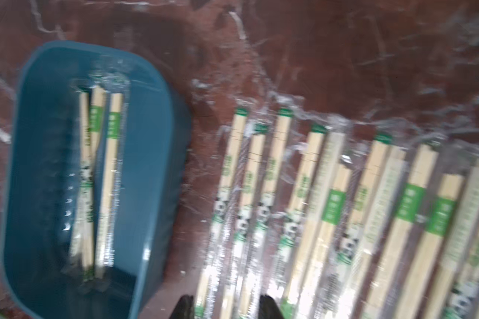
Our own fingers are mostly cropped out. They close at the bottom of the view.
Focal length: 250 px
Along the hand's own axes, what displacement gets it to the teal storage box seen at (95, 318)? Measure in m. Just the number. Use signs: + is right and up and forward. [-0.130, -0.152, 0.094]
